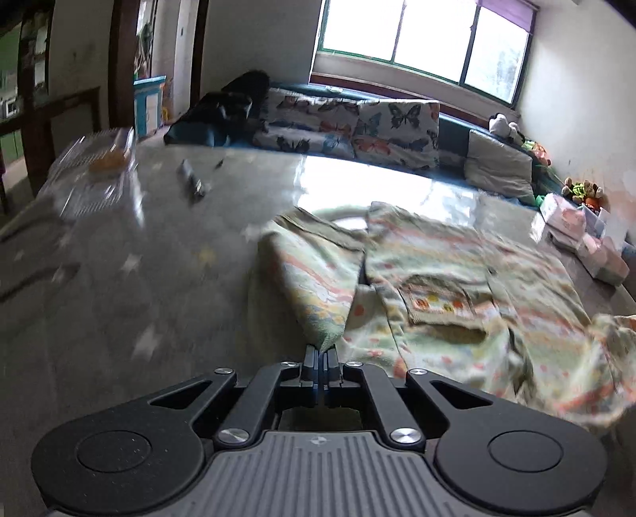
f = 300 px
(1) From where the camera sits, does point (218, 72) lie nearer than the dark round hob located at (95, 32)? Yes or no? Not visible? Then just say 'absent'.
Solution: absent
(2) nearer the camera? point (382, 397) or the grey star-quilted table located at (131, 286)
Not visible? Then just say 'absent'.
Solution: point (382, 397)
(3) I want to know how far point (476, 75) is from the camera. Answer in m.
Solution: 2.073
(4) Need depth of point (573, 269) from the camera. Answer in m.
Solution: 0.391
